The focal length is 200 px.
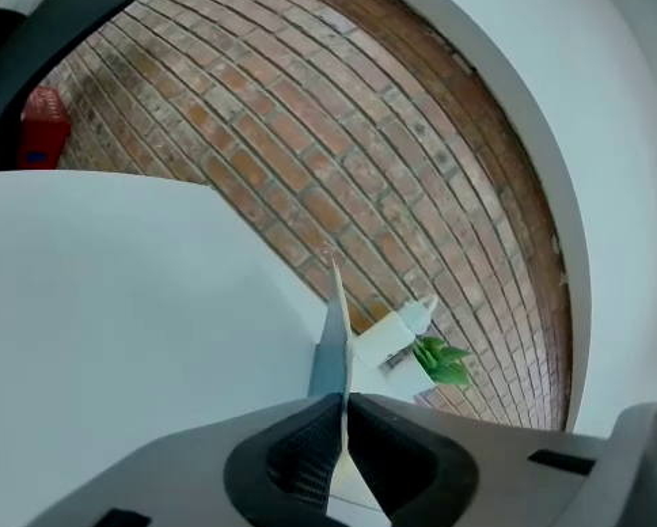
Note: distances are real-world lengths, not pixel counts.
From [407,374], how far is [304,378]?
322 millimetres

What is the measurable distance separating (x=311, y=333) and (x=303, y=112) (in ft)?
1.608

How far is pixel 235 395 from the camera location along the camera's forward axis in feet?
0.498

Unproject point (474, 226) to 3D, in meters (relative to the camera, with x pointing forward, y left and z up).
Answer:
(0.483, -0.392, 0.113)

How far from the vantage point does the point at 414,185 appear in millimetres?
466

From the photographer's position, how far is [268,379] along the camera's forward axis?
19.7cm

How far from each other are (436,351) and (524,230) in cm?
47.4

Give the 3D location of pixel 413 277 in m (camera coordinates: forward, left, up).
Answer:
(0.512, -0.224, -0.034)

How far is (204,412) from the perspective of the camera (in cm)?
11.9

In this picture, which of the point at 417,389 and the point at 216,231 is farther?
the point at 417,389

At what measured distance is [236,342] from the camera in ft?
0.670

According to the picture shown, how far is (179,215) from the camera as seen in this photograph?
0.284m

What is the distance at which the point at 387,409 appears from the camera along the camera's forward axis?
0.074 m

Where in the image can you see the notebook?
(330,345)

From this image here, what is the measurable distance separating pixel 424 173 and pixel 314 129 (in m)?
0.277

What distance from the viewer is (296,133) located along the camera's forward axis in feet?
1.461

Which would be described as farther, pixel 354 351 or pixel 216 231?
pixel 354 351
